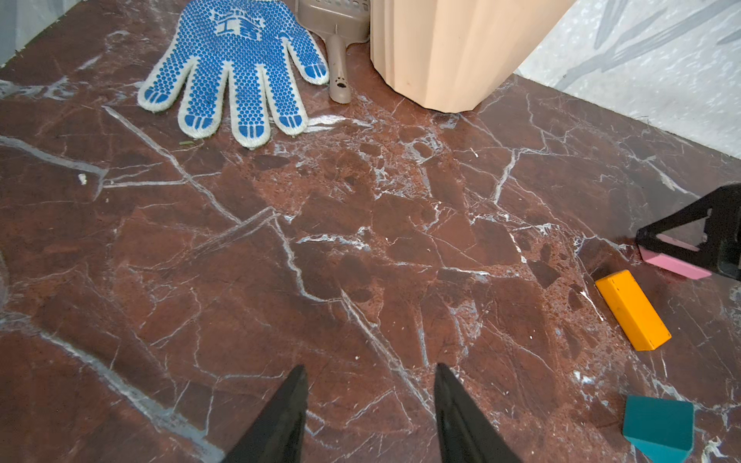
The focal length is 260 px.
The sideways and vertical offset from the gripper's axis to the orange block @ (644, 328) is 0.233 metres right and 0.078 metres down.
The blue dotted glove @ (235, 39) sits 0.302 metres from the gripper's fingertips.
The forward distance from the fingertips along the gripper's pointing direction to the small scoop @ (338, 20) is 0.287 metres.
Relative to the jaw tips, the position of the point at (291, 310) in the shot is higher.
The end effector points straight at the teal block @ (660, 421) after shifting 0.200 metres right and 0.101 metres down.
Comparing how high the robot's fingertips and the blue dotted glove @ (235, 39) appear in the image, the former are lower.
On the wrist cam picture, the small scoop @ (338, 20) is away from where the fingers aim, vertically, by 0.152 metres up.
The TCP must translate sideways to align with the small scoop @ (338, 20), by 0.029 metres left.
